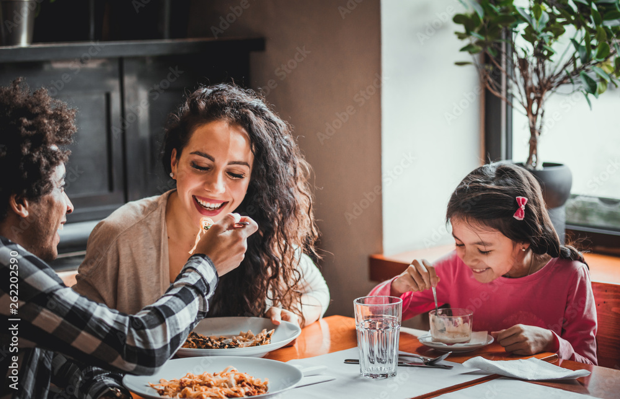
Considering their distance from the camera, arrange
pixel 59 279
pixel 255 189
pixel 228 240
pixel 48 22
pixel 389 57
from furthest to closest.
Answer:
1. pixel 48 22
2. pixel 389 57
3. pixel 255 189
4. pixel 228 240
5. pixel 59 279

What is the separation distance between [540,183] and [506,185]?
437 millimetres

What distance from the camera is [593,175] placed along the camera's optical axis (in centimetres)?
238

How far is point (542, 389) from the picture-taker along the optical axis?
1076mm

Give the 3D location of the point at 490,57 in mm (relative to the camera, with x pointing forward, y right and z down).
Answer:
(2518, 728, -571)

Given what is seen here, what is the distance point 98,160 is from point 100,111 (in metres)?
0.21

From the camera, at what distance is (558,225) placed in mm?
2066

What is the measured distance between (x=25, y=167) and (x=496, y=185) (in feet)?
3.74

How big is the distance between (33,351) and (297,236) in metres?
0.87

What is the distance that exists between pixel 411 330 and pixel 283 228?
48cm

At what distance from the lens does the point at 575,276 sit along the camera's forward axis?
1612 mm

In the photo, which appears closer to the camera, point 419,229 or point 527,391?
point 527,391

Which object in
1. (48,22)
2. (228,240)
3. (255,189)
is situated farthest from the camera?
(48,22)

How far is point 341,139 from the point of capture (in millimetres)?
2520

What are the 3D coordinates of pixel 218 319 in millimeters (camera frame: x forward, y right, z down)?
(1448, -212, 278)

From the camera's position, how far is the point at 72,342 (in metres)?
0.89

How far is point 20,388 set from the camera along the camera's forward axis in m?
1.04

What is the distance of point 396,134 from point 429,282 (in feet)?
3.17

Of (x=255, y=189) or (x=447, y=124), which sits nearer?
(x=255, y=189)

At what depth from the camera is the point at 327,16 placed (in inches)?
98.9

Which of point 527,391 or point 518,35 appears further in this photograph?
point 518,35

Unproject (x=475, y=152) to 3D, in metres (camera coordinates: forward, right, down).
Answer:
(2.61, 0.69, -0.20)

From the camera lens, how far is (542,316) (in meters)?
1.63
